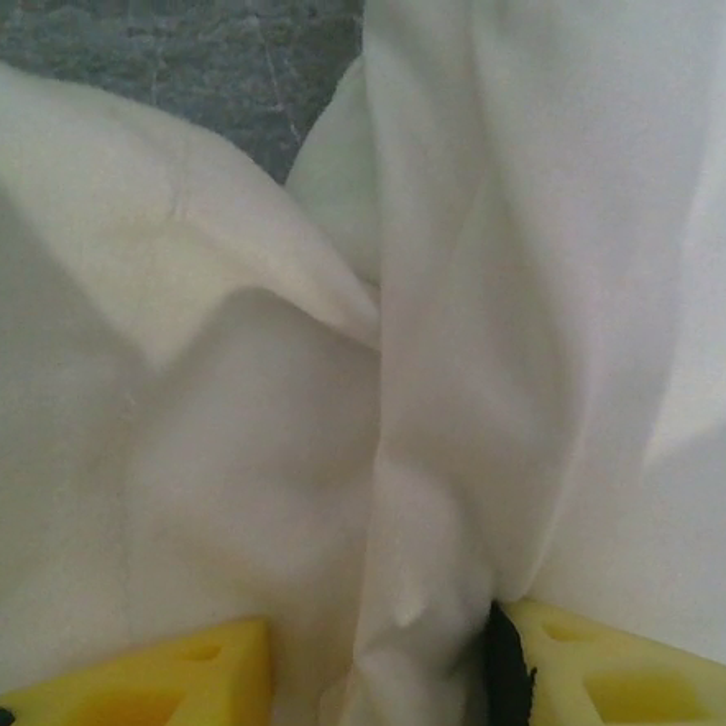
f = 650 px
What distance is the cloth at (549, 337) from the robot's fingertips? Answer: approximately 2.1 inches
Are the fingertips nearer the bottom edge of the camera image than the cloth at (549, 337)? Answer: yes
